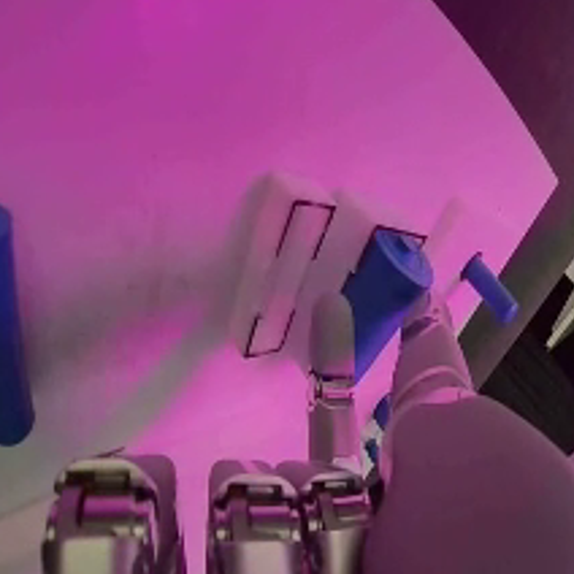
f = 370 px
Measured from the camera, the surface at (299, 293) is 13.9 centimetres away.
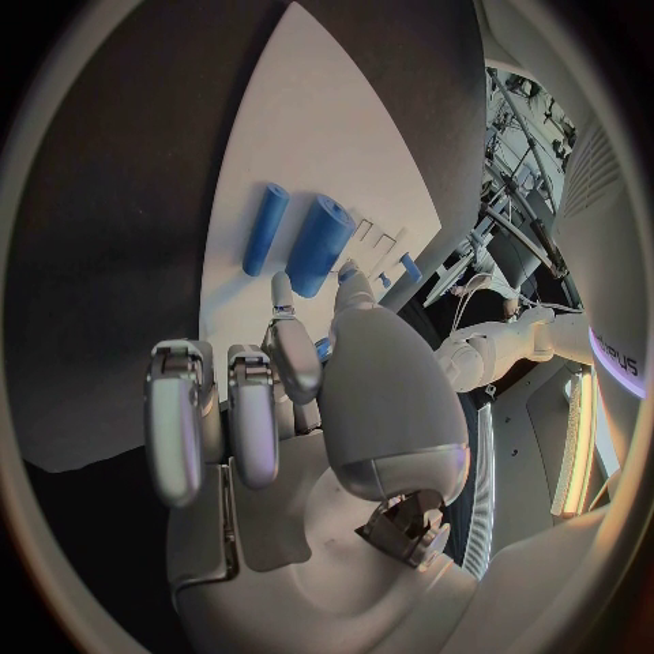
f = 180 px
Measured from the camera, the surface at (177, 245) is 8.5 centimetres away.
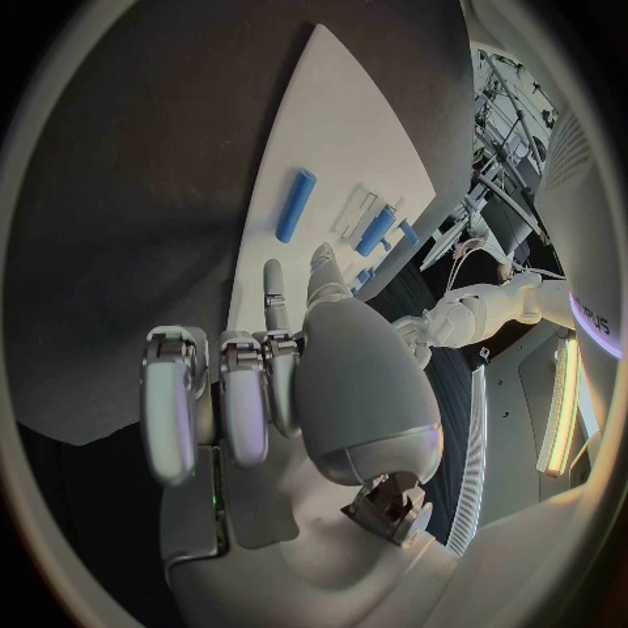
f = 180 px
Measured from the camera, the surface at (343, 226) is 18.9 centimetres away.
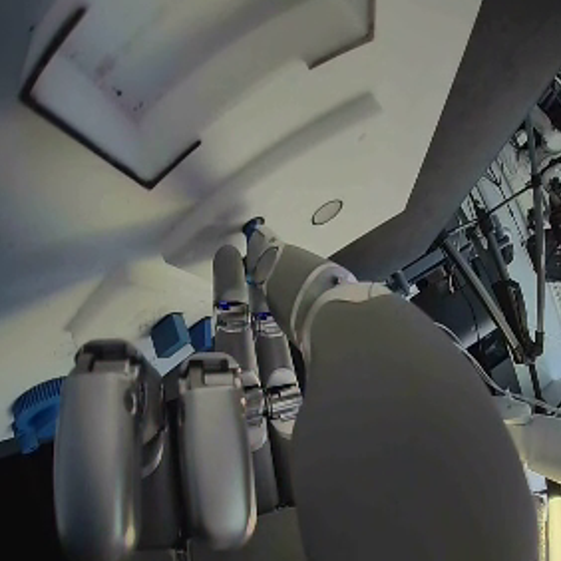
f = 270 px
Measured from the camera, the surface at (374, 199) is 19.9 centimetres away.
